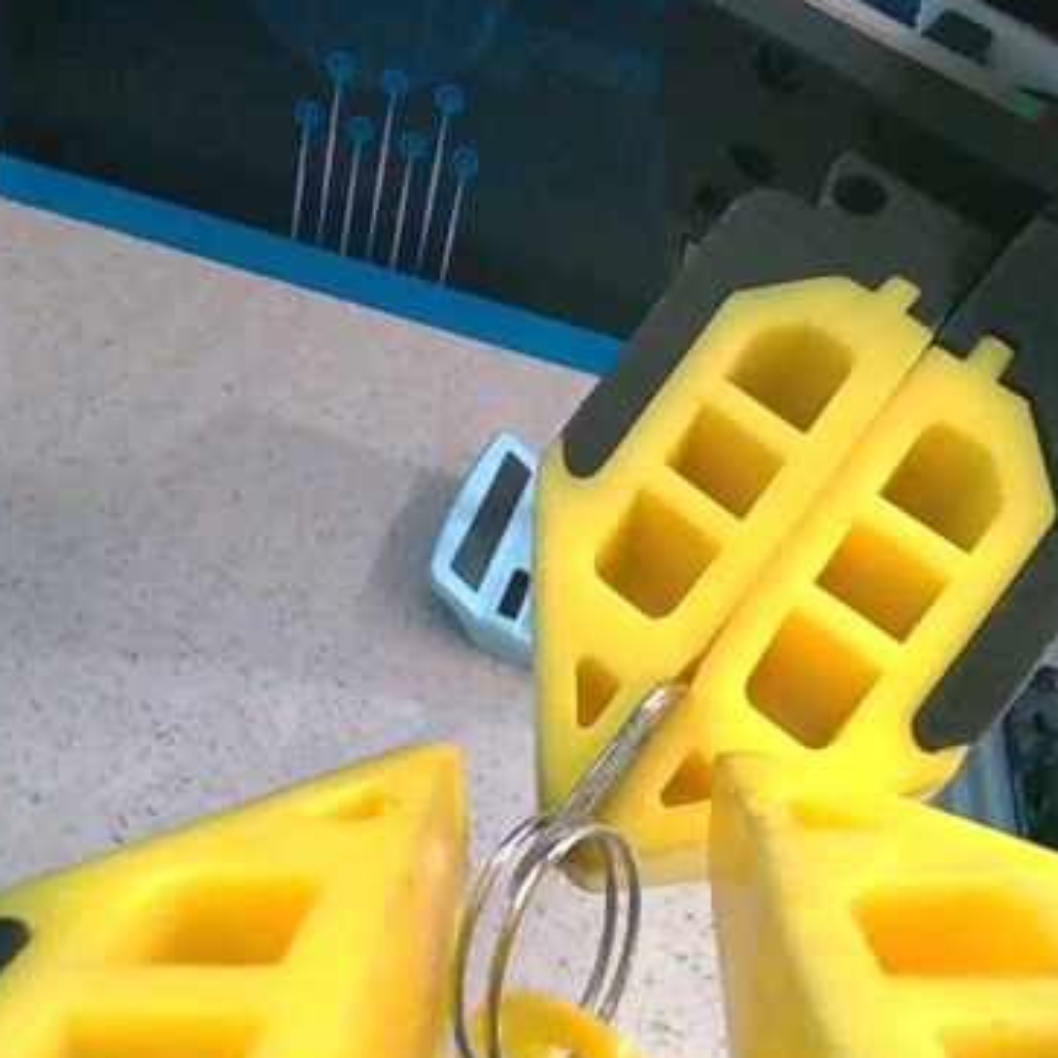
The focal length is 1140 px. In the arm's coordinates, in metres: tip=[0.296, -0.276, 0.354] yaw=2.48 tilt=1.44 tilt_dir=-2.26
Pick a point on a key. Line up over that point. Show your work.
Key: at (639, 738)
Where the gripper would land: (561, 879)
Offset right in the image: about 0.006 m
Offset up in the image: about 0.012 m
Image right, in the arm's axes = (cos(yaw), sin(yaw)) = (cos(2.48), sin(2.48)) = (-0.789, 0.614)
Image up, in the arm's axes = (-sin(yaw), cos(yaw)) = (-0.614, -0.789)
Move = offset right * image right + offset up * image up = 0.006 * (-0.789, 0.614) + 0.012 * (-0.614, -0.789) = (-0.012, -0.006) m
New position = tip + move = (0.296, -0.276) + (-0.012, -0.006) = (0.284, -0.282) m
Distance to move = sqrt((-0.012)^2 + (-0.006)^2) = 0.013 m
Lined up before moving (within 0.02 m)? 0.013 < 0.02, so yes
